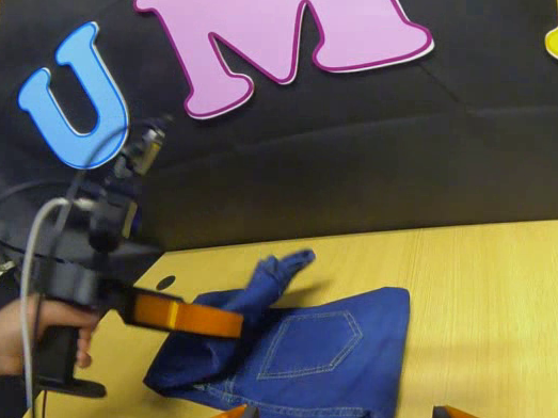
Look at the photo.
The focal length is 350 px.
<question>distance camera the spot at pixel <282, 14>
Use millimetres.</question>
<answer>around 390 millimetres</answer>
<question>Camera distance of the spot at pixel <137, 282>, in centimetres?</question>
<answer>around 80.4 centimetres</answer>
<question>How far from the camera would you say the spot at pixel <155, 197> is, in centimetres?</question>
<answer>around 68.3 centimetres</answer>
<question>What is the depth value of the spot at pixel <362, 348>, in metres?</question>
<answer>around 0.328 metres</answer>
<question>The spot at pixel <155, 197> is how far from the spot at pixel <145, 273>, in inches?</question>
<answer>around 10.6 inches</answer>
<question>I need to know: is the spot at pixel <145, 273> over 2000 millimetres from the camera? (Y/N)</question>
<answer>N</answer>
